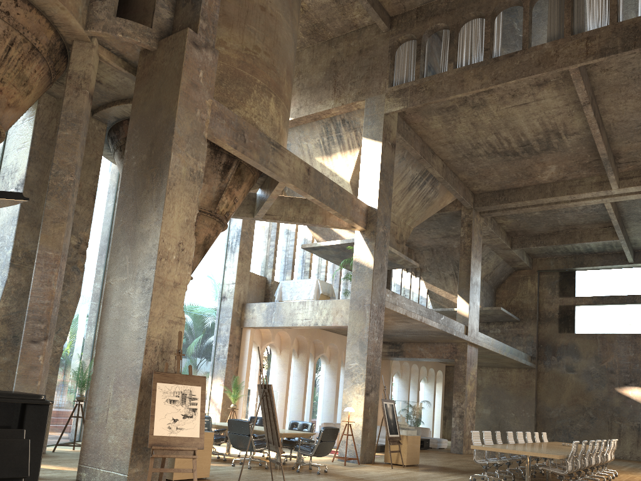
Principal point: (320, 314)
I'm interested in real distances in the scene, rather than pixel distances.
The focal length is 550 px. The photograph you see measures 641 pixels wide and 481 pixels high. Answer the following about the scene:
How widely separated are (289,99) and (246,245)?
18.2 feet

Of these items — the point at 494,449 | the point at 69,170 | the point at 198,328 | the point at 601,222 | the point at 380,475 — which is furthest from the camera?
the point at 198,328

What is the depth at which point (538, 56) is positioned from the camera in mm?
12089

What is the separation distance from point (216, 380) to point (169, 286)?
863cm

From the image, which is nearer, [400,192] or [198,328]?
[400,192]

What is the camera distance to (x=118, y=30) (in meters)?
8.02

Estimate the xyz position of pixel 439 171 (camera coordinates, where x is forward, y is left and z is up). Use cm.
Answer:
(1760, -381, 457)

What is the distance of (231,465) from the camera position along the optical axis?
34.2ft

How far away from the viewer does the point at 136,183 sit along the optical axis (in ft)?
26.1

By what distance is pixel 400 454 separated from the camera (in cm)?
1292

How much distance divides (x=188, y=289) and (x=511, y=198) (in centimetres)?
4447

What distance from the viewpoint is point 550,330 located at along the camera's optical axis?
26.9 metres

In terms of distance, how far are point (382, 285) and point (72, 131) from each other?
8067mm

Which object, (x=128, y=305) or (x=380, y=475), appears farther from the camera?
(x=380, y=475)

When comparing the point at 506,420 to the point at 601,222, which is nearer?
the point at 601,222

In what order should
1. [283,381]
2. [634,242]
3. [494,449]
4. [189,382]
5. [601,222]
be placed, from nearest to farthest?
[189,382]
[494,449]
[283,381]
[601,222]
[634,242]

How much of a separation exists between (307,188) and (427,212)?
29.6 feet

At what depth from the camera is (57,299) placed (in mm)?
7799

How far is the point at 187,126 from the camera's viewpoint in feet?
25.8

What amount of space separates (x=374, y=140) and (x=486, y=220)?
925 cm

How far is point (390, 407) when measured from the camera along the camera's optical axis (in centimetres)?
1307

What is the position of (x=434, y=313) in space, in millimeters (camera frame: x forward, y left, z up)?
(17226, -3577, 46)

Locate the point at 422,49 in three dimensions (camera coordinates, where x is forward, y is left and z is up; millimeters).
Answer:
(13960, -2597, 6725)
